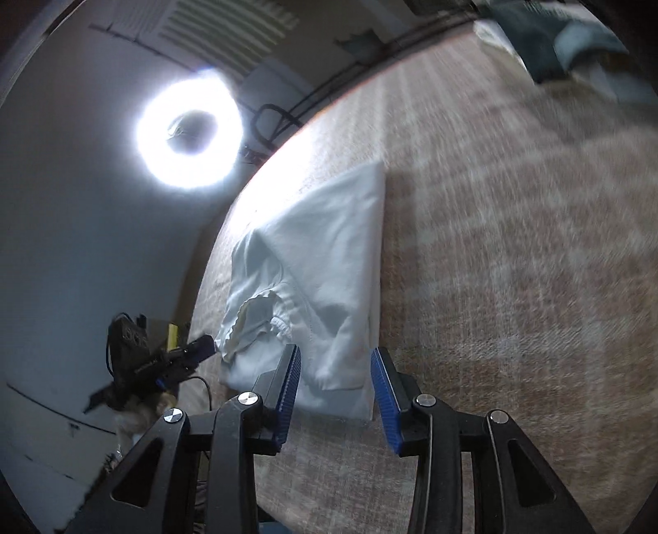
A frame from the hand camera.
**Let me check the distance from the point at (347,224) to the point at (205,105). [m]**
around 0.572 m

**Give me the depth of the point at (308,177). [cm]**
around 32.3 cm

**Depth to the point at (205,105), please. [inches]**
around 17.7 in

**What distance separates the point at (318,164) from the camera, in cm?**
around 31.7 cm

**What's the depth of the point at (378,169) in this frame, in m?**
around 0.203 m

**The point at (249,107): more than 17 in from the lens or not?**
yep

